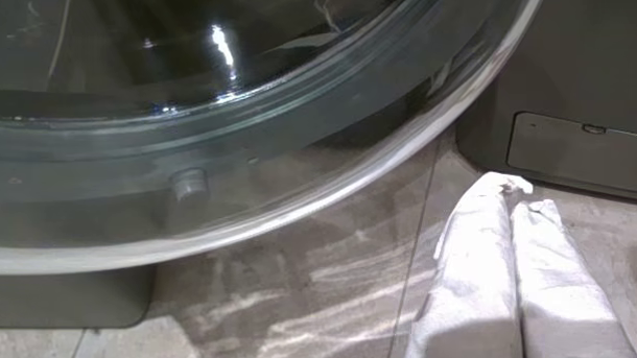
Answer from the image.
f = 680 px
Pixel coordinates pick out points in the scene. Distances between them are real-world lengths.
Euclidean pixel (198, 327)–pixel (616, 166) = 49.2 cm
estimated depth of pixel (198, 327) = 77.3 cm
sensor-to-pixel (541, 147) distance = 71.7 cm
